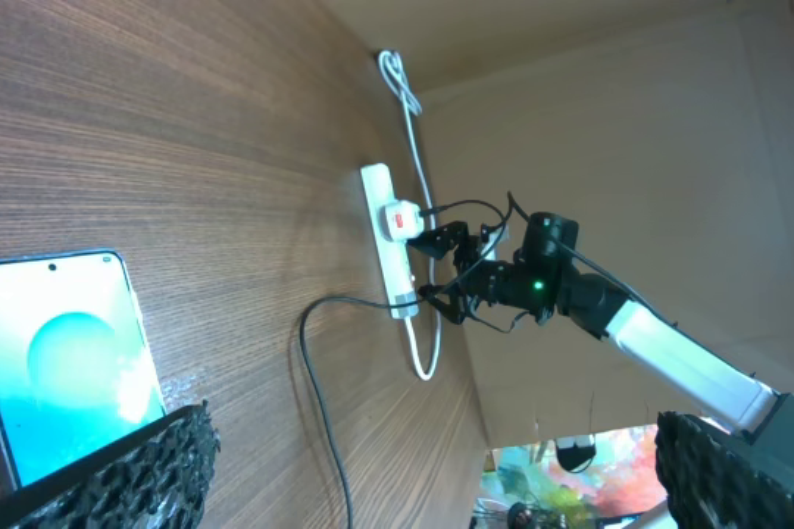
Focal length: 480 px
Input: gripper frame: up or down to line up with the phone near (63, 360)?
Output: You'd move down.
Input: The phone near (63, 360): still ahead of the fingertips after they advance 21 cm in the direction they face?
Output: no
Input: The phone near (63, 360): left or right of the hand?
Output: From what I can see, left.
